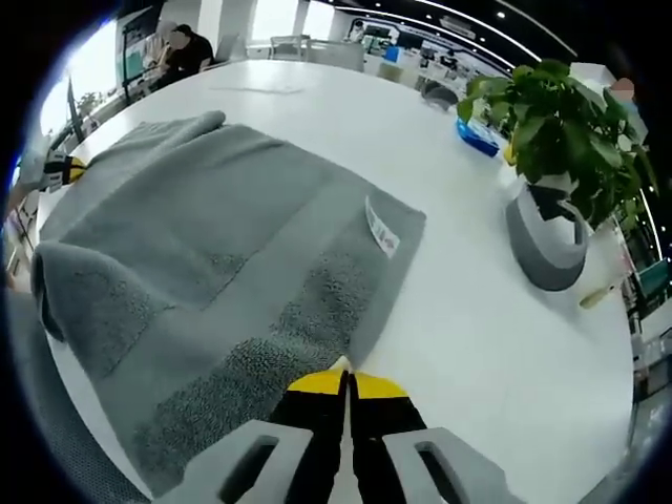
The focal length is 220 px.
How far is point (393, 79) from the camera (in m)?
2.153
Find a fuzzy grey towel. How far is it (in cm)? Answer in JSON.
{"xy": [211, 280], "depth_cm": 12.7}
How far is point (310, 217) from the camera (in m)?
0.169
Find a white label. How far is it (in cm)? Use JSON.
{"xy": [389, 240], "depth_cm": 17.4}
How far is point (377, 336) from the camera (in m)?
0.135
